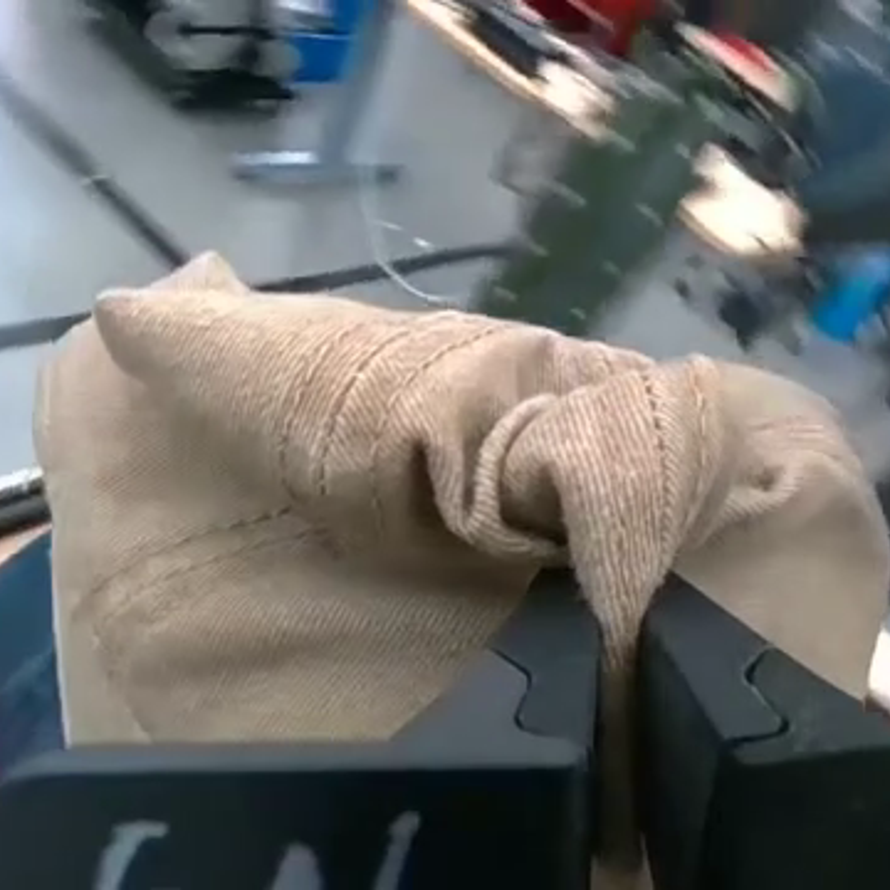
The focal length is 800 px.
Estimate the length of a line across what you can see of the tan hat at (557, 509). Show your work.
Real size ≈ 12.9 cm
Edges: (51, 498), (882, 517)
Apparent size = sqrt((882 - 51)^2 + (517 - 498)^2) = 831 px
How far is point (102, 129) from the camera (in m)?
2.629
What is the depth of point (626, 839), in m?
0.085
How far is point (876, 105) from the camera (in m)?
3.967
